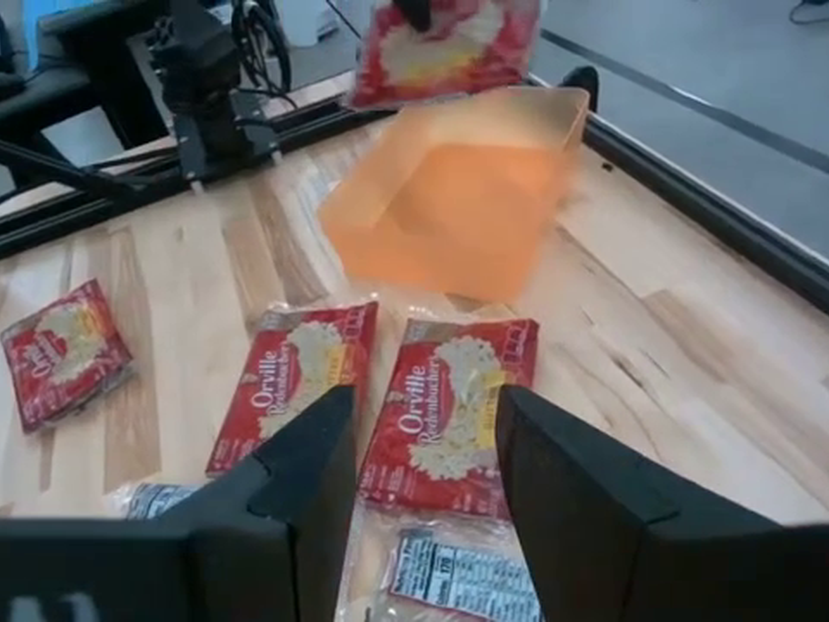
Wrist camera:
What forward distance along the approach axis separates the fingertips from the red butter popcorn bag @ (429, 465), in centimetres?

20.8 cm

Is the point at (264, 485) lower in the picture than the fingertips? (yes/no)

yes

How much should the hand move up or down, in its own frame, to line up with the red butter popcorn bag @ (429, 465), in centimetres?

down 16.0 cm

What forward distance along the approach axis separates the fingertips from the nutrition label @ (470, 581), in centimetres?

14.8 cm

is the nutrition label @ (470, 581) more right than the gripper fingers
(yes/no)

yes

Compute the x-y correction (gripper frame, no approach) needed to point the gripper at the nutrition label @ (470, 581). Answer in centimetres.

right 4.0 cm, then down 19.5 cm

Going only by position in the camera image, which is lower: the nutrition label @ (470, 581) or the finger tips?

the nutrition label @ (470, 581)

